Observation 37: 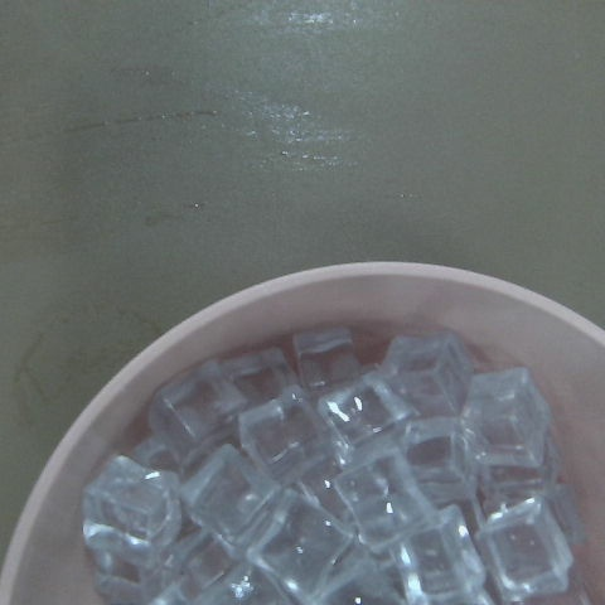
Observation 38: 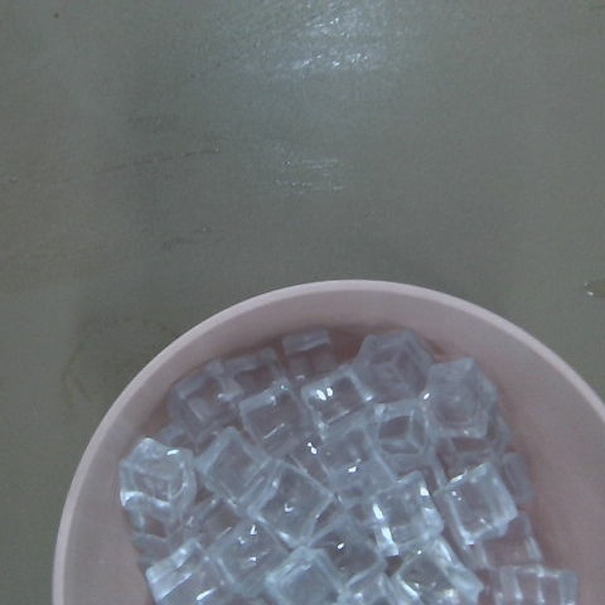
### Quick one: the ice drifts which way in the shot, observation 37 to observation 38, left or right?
Right.

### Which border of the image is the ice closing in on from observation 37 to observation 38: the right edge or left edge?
Right edge.

